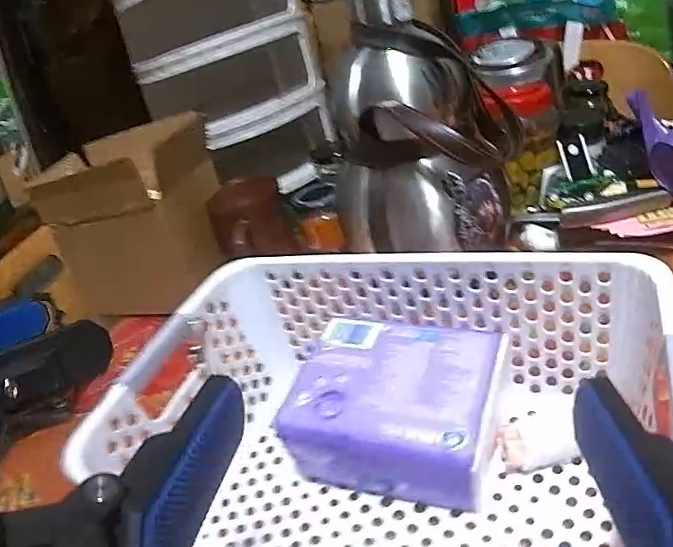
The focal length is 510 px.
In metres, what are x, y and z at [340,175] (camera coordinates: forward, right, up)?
(0.465, 0.003, 0.090)

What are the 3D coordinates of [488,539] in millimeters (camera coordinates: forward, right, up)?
(254, 82, -154)

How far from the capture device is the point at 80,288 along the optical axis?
0.61m

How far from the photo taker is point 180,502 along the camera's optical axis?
8.9 centimetres

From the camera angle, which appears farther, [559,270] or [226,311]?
[226,311]

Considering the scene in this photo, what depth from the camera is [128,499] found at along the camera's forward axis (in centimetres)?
8.3

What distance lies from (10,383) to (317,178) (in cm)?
51.2

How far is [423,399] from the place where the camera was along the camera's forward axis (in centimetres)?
26.8

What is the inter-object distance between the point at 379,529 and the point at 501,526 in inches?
2.88

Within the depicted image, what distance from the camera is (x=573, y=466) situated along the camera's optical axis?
10.72 inches

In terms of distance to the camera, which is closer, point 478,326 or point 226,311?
point 478,326

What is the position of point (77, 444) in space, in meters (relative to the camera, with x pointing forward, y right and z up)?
(0.251, -0.149, -0.097)

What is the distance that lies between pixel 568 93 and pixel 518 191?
0.626 feet

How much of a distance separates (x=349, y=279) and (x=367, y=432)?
0.374 feet

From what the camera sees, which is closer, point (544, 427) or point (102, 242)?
point (544, 427)

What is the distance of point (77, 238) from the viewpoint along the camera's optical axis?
553 mm

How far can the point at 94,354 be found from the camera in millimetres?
150

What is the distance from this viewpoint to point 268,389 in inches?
15.91

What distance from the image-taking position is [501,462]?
29.2 centimetres

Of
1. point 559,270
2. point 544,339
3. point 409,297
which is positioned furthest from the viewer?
point 409,297

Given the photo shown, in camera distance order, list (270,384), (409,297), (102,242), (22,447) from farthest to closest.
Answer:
(102,242)
(22,447)
(270,384)
(409,297)

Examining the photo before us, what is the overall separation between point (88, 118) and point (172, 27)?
648mm

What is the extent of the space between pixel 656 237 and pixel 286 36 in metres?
0.48
